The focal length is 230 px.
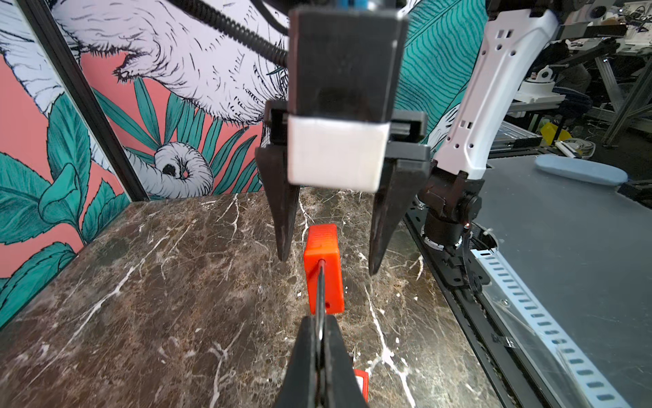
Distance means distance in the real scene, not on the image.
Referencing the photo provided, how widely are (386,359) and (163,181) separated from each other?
28.55 inches

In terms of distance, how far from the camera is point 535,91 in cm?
100.1

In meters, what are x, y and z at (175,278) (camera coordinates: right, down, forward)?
(-0.264, 0.142, 0.423)

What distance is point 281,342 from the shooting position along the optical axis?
0.321 metres

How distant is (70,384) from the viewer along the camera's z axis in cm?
29.8

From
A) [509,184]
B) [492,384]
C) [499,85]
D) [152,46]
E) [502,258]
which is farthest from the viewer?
[509,184]

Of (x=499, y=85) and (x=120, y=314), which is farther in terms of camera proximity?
(x=120, y=314)

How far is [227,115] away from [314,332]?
622 mm

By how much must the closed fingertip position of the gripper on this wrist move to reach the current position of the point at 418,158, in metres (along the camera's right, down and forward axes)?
(0.059, -0.072, 0.039)

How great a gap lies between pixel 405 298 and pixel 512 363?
0.450 ft

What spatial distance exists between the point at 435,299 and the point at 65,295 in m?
0.638

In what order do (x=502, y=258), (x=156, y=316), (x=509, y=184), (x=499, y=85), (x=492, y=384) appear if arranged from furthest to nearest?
(x=509, y=184)
(x=502, y=258)
(x=156, y=316)
(x=499, y=85)
(x=492, y=384)

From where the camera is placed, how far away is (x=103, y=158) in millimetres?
608

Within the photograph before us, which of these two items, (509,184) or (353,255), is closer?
(353,255)

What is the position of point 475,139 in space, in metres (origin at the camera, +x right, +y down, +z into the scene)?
(0.224, -0.076, 0.326)

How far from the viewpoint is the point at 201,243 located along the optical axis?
0.491 meters

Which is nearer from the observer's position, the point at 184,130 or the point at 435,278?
the point at 435,278

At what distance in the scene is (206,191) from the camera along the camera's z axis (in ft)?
2.353

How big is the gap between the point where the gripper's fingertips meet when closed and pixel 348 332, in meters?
0.270

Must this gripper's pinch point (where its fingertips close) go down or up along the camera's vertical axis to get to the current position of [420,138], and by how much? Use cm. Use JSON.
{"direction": "up", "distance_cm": 8.4}

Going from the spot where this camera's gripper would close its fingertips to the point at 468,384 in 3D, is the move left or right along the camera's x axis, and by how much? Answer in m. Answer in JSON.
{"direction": "right", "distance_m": 0.179}

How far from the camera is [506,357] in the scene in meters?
0.290

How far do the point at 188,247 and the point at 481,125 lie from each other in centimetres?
56.4

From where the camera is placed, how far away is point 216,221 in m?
0.549

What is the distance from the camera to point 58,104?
511mm

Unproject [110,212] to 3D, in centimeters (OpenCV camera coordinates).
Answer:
(-56.1, 4.0, 61.6)

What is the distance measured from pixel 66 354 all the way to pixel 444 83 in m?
0.886
